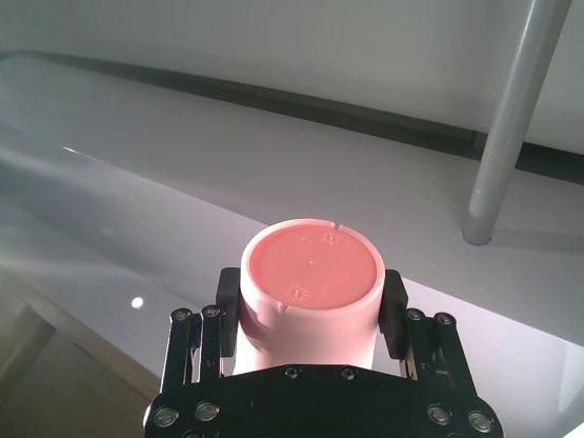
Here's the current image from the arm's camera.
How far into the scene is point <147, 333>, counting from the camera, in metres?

1.376 metres

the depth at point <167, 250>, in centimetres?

117.1 centimetres

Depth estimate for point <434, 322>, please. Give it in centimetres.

14.9 centimetres

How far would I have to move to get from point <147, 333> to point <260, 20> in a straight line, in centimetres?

102.5 centimetres

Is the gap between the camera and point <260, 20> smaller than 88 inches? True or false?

True

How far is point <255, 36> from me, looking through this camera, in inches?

40.5 inches

